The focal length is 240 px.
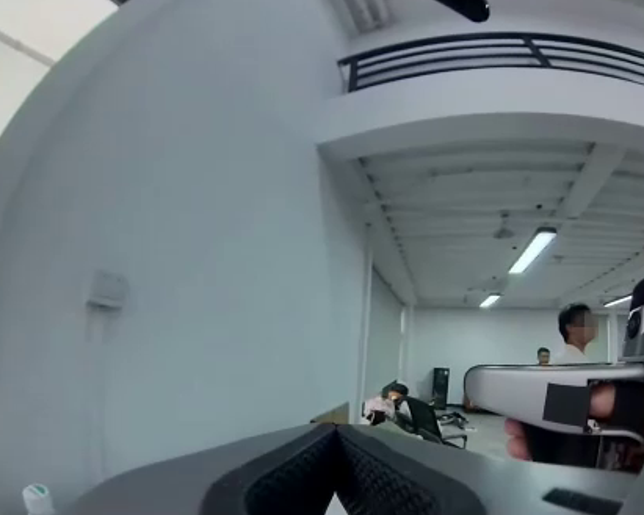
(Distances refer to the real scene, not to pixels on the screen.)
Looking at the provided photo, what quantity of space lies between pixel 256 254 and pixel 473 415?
5935mm

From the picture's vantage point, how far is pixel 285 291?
1106 millimetres

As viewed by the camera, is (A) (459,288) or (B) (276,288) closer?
(B) (276,288)

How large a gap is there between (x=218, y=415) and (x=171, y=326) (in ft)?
1.190

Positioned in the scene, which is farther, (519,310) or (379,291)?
(519,310)

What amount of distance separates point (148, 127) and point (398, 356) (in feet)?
17.801

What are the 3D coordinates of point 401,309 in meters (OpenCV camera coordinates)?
(1.866, 1.164, 5.214)

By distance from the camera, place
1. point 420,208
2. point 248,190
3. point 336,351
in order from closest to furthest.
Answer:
1. point 248,190
2. point 336,351
3. point 420,208

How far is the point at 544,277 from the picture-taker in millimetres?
3341

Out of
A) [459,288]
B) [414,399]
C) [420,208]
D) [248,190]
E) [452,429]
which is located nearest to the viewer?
[248,190]

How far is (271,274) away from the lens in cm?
103.1

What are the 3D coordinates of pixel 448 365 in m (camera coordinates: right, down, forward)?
(3.098, 2.512, 4.843)

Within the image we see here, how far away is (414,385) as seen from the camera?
4.932 m

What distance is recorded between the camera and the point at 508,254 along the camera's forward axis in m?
2.918

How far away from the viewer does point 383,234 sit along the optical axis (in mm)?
2642

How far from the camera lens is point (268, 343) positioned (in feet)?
3.134

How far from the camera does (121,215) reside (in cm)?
51.0

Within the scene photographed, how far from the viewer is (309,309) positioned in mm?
1286

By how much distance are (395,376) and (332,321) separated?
4019 mm

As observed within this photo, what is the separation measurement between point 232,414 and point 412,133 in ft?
5.501

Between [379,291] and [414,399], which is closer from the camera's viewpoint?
[414,399]

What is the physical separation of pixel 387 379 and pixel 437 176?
143.07 inches

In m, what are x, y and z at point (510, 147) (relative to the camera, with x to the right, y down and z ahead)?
(1.369, -0.890, 1.467)
